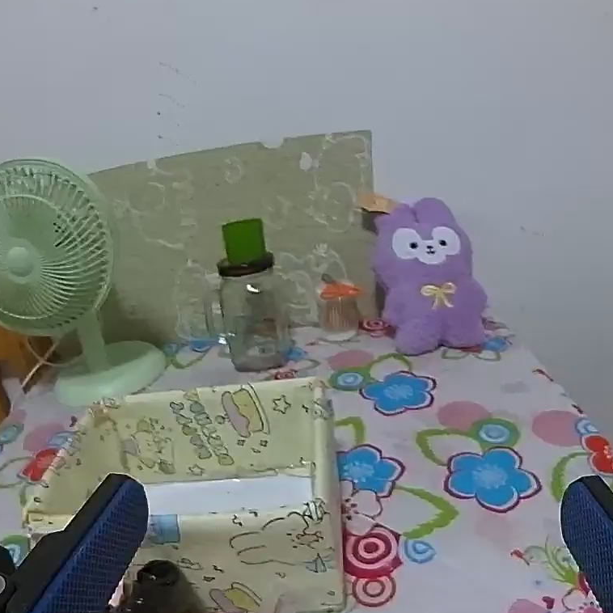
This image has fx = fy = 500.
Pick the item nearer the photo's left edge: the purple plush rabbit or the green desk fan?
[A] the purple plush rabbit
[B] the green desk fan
B
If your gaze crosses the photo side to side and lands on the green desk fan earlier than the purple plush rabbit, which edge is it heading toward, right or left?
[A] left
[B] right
B
